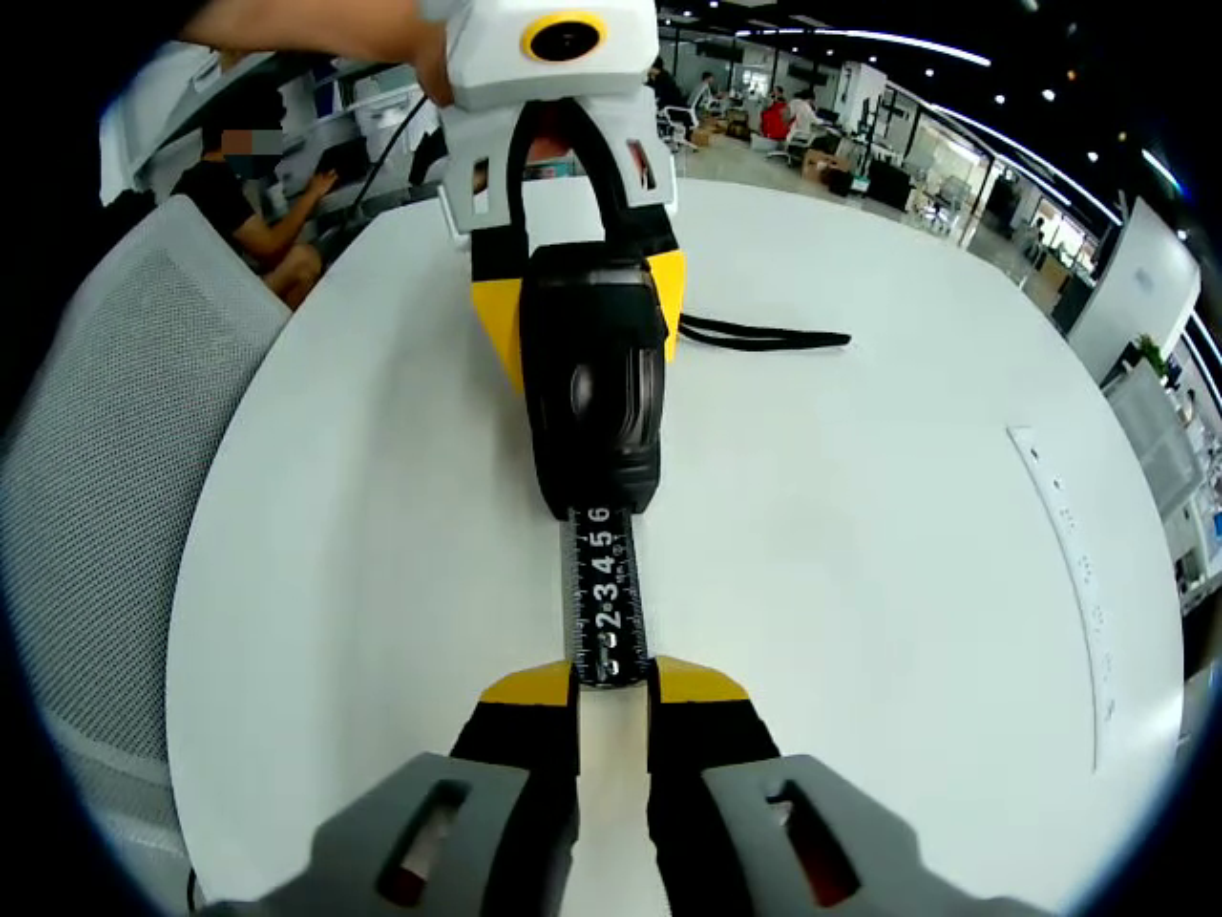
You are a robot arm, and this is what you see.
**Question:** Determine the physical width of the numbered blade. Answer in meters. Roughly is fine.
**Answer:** ~0.02 metres

